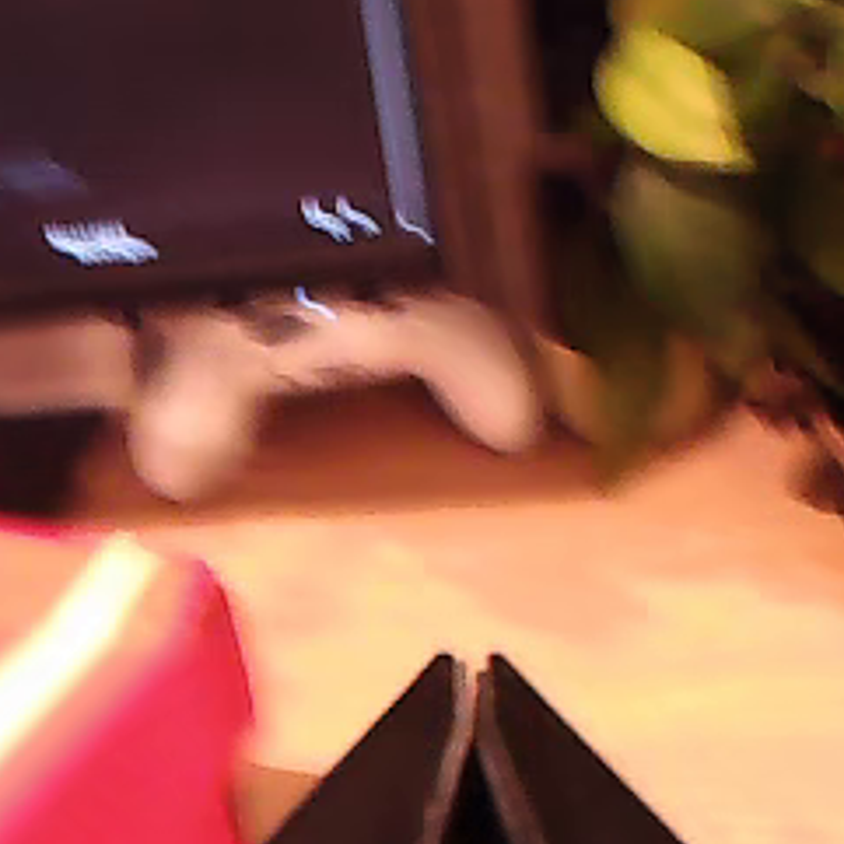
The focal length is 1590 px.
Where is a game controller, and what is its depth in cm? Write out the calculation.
Pixel: (323, 376)
Endpoints: (126, 416), (524, 357)
Span in pixels = √((524 - 126)² + (416 - 357)²) = 402 px
True span ≈ 16.3 cm
Distance = focal length × true span / span in pixels = 1590 × 16.3 / 402 = 64.5 cm
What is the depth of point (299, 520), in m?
0.599
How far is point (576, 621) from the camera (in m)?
0.513
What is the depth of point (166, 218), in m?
0.501
